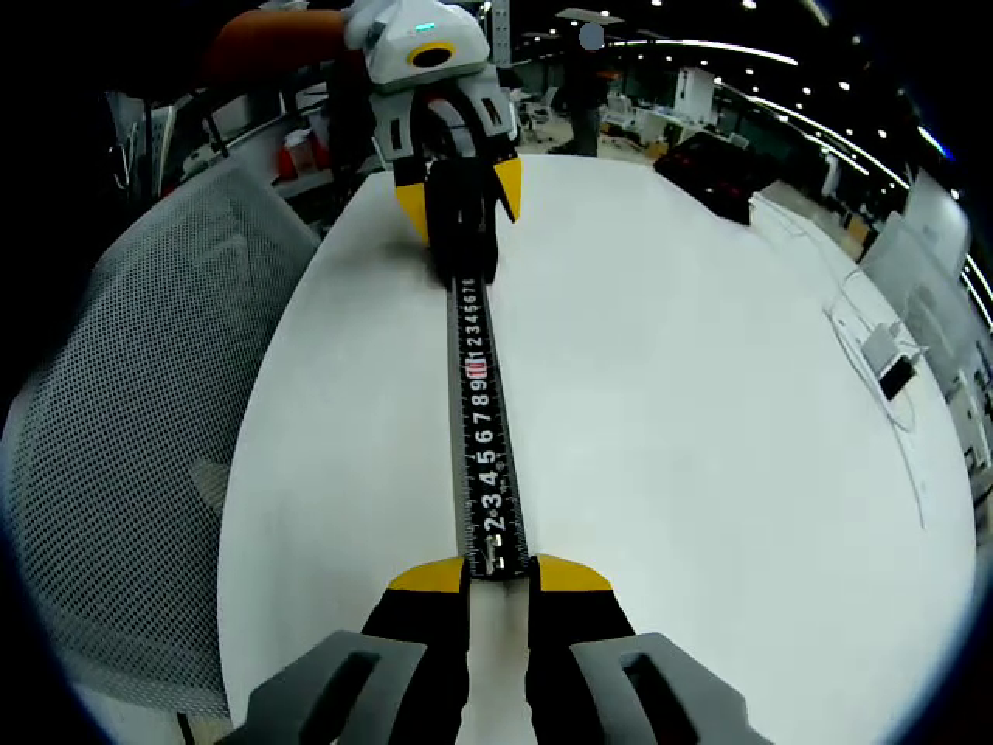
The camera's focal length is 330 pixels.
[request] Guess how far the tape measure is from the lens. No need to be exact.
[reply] 0.15 metres
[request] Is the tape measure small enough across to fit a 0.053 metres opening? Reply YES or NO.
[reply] YES
